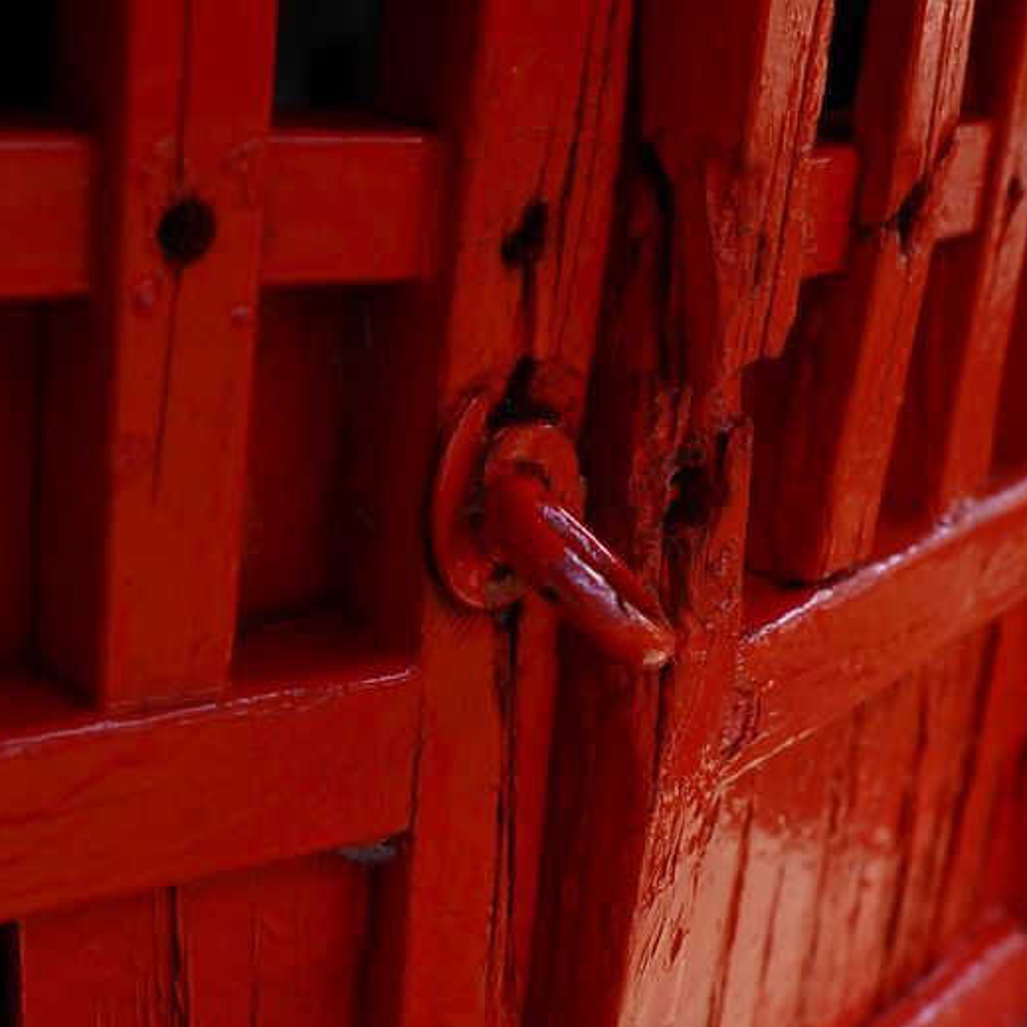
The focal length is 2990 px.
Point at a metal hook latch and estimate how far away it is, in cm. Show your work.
Pixel: (535, 535)
Endpoints: (450, 434), (657, 669)
Apparent span = sqrt((657 - 450)^2 + (669 - 434)^2) = 313 px
True span ≈ 8.7 cm
Distance = focal length * true span / apparent span = 2990 * 8.7 / 313 = 83.1 cm
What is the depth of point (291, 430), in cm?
83.4
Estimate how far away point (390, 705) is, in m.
0.84
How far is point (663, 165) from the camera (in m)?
0.84
